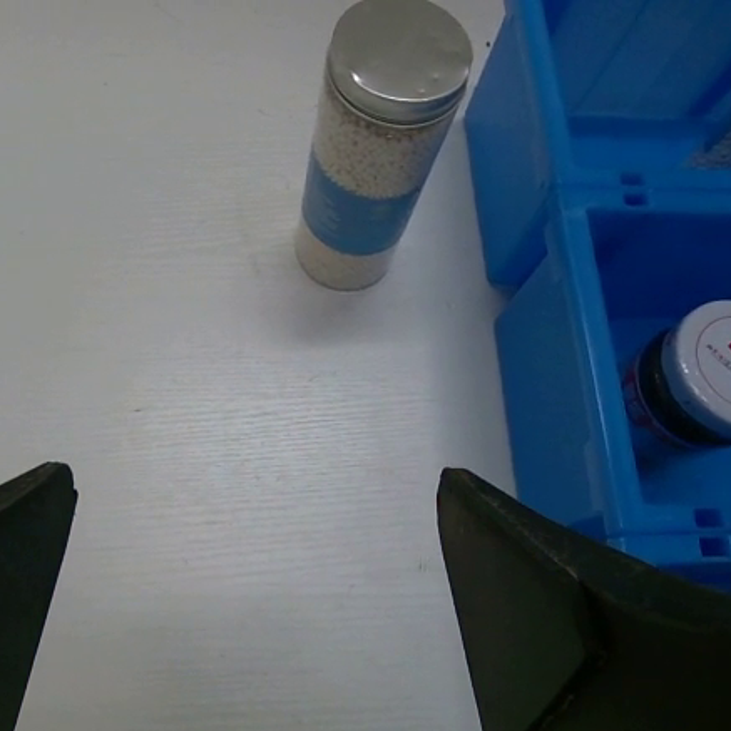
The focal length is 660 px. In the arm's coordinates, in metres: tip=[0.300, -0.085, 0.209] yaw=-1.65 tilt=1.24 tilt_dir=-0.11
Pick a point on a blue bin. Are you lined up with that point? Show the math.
Blue bin: pixel (601, 92)
Going straight down, the gripper lands at: (230, 576)
Gap right in the picture: about 0.229 m
Gap up in the picture: about 0.301 m
Picture right, in the arm's axes = (cos(yaw), sin(yaw)) = (cos(-1.65), sin(-1.65)) = (-0.079, -0.997)
Picture up, in the arm's axes = (-sin(yaw), cos(yaw)) = (0.997, -0.079)
Move = gap right * picture right + gap up * picture up = 0.229 * (-0.079, -0.997) + 0.301 * (0.997, -0.079) = (0.282, -0.252) m
New position = tip + move = (0.300, -0.085) + (0.282, -0.252) = (0.582, -0.337) m
Length of the move = sqrt(0.282^2 + (-0.252)^2) = 0.378 m
Lined up (within 0.02 m)? 0.378 >= 0.02, so no
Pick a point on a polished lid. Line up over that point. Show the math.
Polished lid: pixel (400, 54)
Going straight down, the gripper lands at: (230, 576)
Gap right in the picture: about 0.058 m
Gap up in the picture: about 0.184 m
Picture right, in the arm's axes = (cos(yaw), sin(yaw)) = (cos(-1.65), sin(-1.65)) = (-0.079, -0.997)
Picture up, in the arm's axes = (-sin(yaw), cos(yaw)) = (0.997, -0.079)
Move = gap right * picture right + gap up * picture up = 0.058 * (-0.079, -0.997) + 0.184 * (0.997, -0.079) = (0.179, -0.072) m
New position = tip + move = (0.300, -0.085) + (0.179, -0.072) = (0.479, -0.157) m
Length of the move = sqrt(0.179^2 + (-0.072)^2) = 0.193 m
Already lined up (within 0.02 m)? 0.193 >= 0.02, so no
